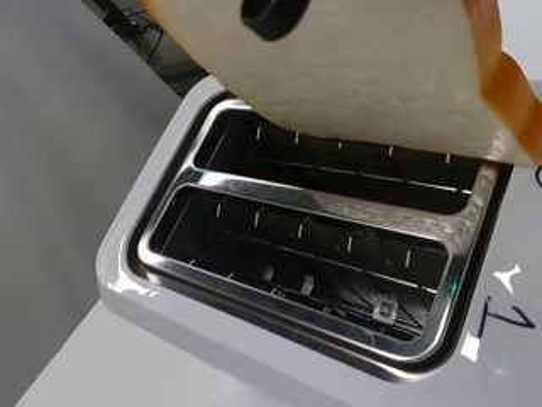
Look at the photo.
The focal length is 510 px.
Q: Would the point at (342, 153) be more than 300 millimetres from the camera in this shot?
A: No
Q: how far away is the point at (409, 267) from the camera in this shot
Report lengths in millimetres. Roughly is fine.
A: 206
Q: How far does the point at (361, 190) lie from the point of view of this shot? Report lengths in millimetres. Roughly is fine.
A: 252
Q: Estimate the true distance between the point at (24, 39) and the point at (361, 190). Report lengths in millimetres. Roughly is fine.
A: 880
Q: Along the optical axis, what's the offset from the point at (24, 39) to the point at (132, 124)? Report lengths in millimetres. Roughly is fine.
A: 215
